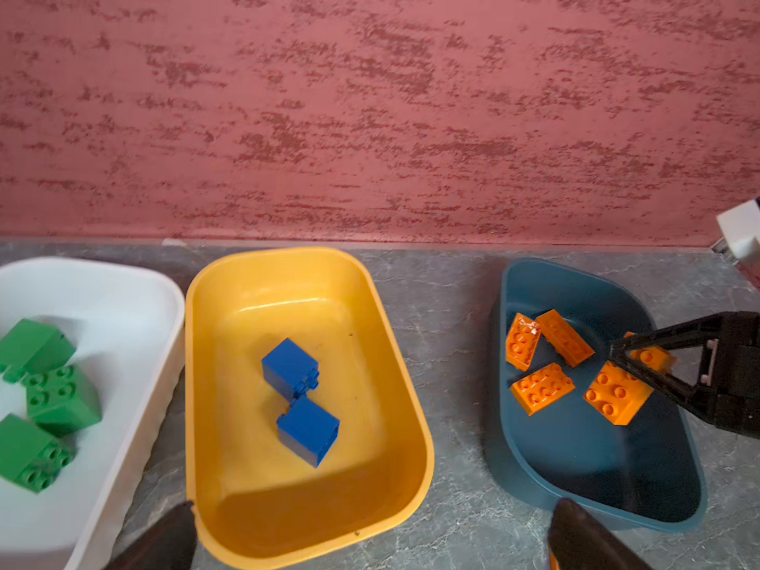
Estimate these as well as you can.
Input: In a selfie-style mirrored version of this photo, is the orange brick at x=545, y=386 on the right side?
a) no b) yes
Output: a)
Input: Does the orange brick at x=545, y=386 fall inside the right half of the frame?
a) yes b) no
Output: a)
